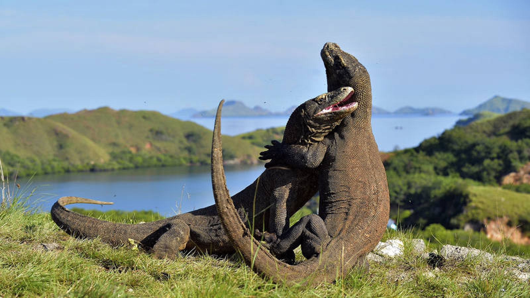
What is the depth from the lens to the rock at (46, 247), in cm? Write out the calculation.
Edges: (33, 248), (62, 247)
Real span across the line of sight ≈ 38.8 cm
Span in the image = √((62 - 33)² + (248 - 247)²) = 29 px
Focal length ≈ 1040 px
Depth = focal length · real span / span in the image = 1040 · 38.8 / 29 = 1391.4 cm
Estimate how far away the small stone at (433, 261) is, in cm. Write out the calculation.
Edges: (423, 257), (444, 257)
Real span across the line of sight ≈ 30.6 cm
Span in the image = 444 - 423 = 21 px
Depth = focal length · real span / span in the image = 1040 · 30.6 / 21 = 1515.4 cm
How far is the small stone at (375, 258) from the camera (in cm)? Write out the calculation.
Edges: (366, 255), (383, 261)
Real span across the line of sight ≈ 26.0 cm
Span in the image = √((383 - 366)² + (261 - 255)²) = 18 px
Depth = focal length · real span / span in the image = 1040 · 26.0 / 18 = 1502.2 cm
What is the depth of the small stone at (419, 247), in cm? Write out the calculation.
Edges: (419, 238), (419, 253)
Real span across the line of sight ≈ 24.7 cm
Span in the image = 253 - 238 = 15 px
Depth = focal length · real span / span in the image = 1040 · 24.7 / 15 = 1712.5 cm
